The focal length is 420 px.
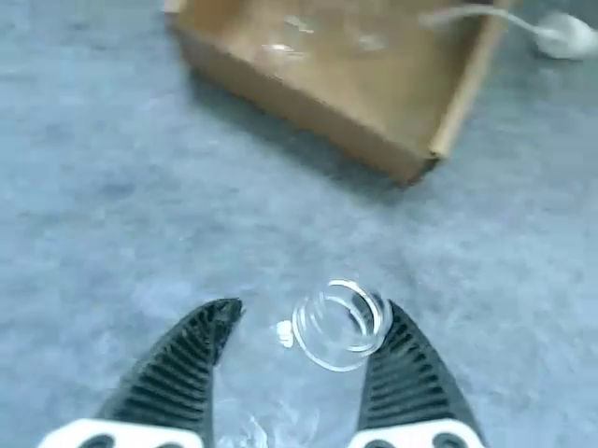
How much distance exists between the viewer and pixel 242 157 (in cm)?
23.6

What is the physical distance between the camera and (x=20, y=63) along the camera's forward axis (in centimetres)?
24.0

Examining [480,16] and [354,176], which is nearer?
[354,176]

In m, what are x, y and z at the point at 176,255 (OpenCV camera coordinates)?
(-0.068, 0.016, 0.217)

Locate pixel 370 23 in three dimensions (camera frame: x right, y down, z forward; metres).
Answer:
(0.039, -0.129, 0.271)

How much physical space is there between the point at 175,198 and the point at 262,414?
11.8cm

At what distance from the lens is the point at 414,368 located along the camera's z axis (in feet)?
0.307

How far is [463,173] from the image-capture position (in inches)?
9.70

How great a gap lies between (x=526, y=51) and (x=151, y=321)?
11.08 inches

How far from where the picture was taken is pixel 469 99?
20.8 cm

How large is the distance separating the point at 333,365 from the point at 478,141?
156 millimetres

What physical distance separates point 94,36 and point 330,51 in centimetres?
14.0

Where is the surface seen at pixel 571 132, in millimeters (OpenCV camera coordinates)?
(162, -57, 262)

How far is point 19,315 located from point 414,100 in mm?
242

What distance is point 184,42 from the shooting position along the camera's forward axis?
0.226 metres

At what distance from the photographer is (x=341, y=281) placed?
221mm

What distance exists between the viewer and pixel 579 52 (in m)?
0.282

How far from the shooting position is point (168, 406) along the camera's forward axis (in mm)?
83

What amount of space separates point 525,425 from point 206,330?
183mm

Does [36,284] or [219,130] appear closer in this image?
[36,284]

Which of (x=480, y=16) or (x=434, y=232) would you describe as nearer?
(x=434, y=232)
